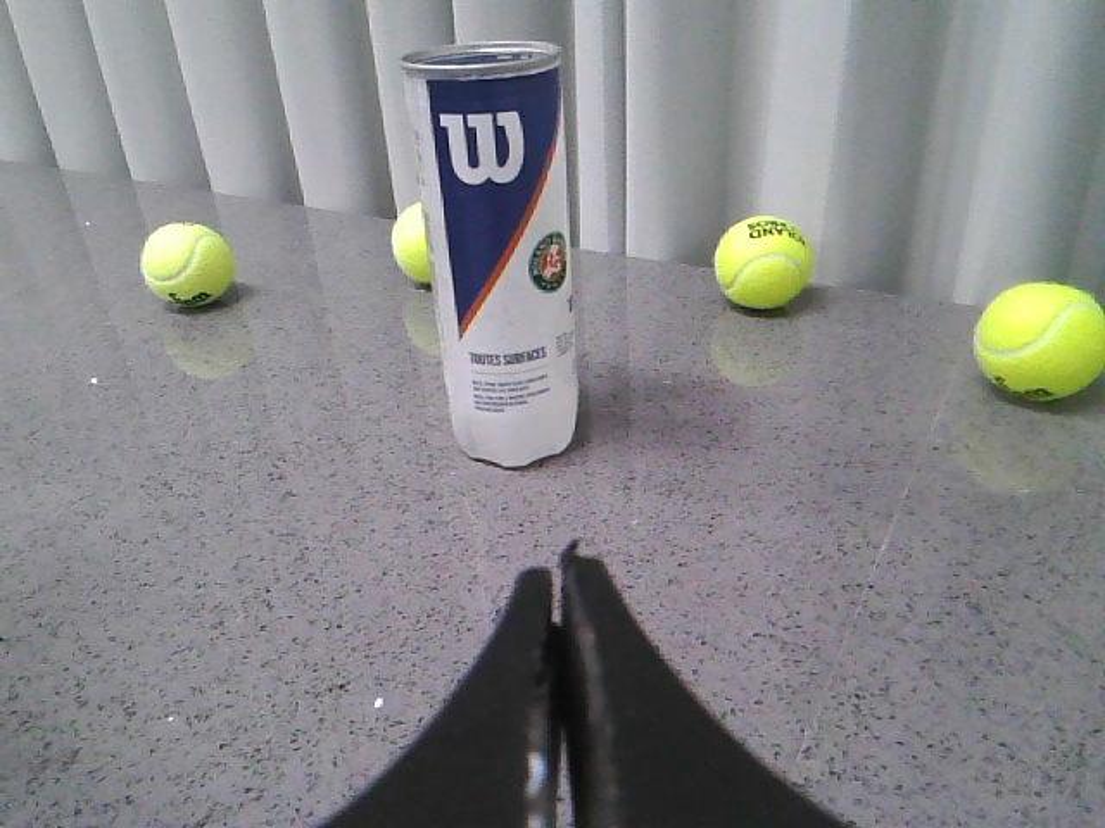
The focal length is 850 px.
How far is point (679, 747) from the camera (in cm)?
7.1
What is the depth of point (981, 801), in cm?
28.4
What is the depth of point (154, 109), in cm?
101.5
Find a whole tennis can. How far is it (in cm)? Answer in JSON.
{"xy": [480, 99], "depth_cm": 36.0}
